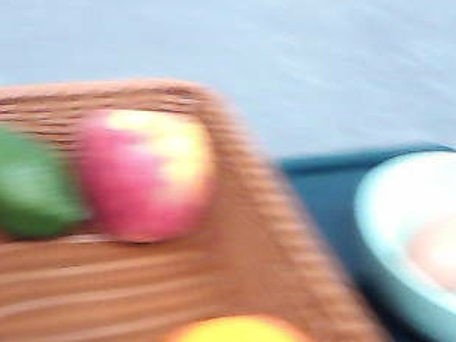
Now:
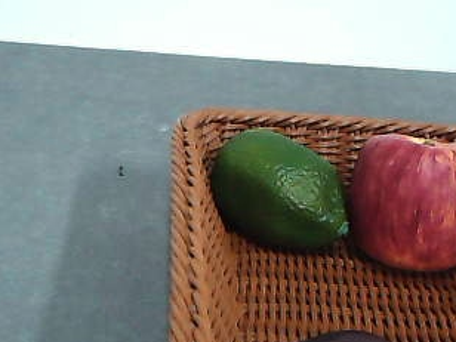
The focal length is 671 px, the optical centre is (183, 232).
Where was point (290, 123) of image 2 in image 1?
[16, 97]
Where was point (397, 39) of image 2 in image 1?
out of view
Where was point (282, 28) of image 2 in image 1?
out of view
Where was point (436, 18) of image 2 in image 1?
out of view
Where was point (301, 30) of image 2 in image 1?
out of view
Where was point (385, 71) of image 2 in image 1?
out of view
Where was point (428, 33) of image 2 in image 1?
out of view
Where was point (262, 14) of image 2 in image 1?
out of view
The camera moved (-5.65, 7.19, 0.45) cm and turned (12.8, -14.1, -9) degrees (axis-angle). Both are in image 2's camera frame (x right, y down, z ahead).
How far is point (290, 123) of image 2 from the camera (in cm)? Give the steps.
In image 1: (16, 97)
Lens distortion: small
With the camera's turn undone = (16, 97) rotated by (-12.8, 14.1, 9) degrees = (197, 240)
Disparity in y = 240 − 123 = 117 px
Pixels from centre = 240 − 232 = 8 px
Depth = (focal length × move down − pixels from centre × move ahead) ÷ disparity = (671 × 7.19 − 8 × 0.45) ÷ 117 = (4824.49 − 3.6) ÷ 117 = 4820.89 ÷ 117 = 41.2 cm
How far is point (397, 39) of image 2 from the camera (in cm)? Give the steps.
In image 1: out of view, so can't triangulate
Depth ≈ 70.4 cm
